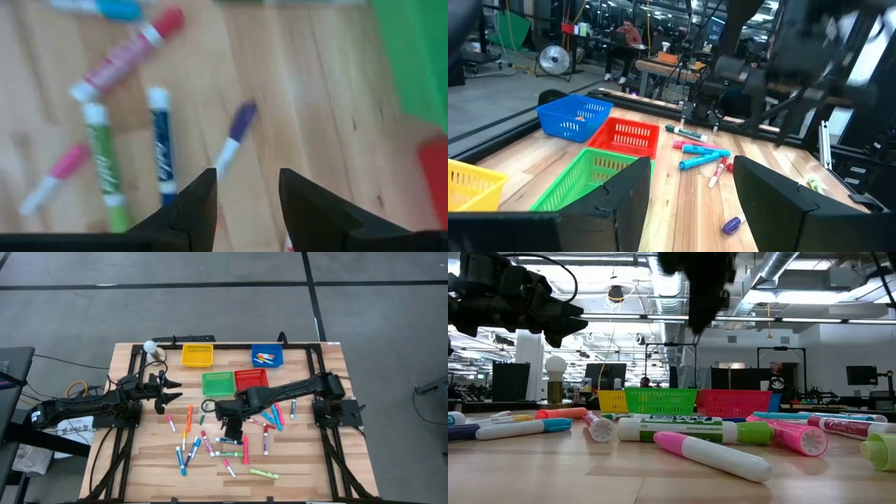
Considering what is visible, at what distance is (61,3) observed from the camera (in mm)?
233

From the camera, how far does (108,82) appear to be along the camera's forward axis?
0.760ft

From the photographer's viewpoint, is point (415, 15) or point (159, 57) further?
point (159, 57)

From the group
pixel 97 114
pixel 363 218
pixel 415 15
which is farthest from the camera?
pixel 97 114

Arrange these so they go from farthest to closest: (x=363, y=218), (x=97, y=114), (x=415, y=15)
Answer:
(x=97, y=114), (x=415, y=15), (x=363, y=218)

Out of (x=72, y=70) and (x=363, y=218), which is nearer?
(x=363, y=218)

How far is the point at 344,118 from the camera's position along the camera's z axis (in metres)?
0.24

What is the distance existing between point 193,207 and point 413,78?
214 millimetres

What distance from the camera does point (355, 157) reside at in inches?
9.46

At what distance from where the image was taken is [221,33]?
0.24m

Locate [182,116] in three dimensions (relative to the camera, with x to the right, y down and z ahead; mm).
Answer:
(-38, -8, 241)

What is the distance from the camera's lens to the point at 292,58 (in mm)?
238

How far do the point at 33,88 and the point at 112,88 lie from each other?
76mm

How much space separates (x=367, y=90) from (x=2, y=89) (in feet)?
1.12

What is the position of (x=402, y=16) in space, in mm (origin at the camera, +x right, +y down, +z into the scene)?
(132, -81, 192)

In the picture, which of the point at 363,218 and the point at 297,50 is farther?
the point at 297,50

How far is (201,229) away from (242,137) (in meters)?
0.17

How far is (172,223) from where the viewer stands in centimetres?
6.1

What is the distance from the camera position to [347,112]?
0.24m

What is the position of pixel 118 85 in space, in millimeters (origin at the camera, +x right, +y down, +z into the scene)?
(-98, -38, 241)

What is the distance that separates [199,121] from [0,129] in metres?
0.19

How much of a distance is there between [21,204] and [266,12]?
11.65 inches

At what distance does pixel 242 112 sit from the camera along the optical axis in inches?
9.17
